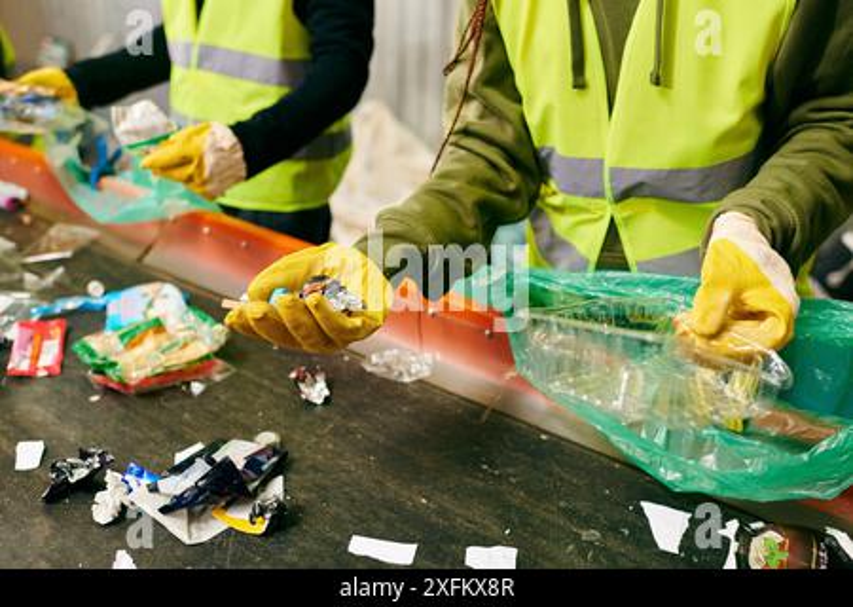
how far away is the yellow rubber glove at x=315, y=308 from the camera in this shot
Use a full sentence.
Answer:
The distance from the camera to the yellow rubber glove at x=315, y=308 is 46 inches.
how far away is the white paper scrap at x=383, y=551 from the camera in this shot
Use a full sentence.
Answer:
The distance from the camera to the white paper scrap at x=383, y=551 is 45 inches.
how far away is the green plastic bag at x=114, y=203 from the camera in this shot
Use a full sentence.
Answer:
The distance from the camera to the green plastic bag at x=114, y=203 is 67 inches.
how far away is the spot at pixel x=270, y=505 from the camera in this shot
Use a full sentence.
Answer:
The distance from the camera to the spot at pixel x=270, y=505 is 46 inches.
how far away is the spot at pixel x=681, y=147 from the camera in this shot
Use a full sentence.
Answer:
The distance from the camera to the spot at pixel x=681, y=147 is 50 inches.
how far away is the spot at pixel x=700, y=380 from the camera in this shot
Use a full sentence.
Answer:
The distance from the camera to the spot at pixel x=700, y=380 is 46 inches.
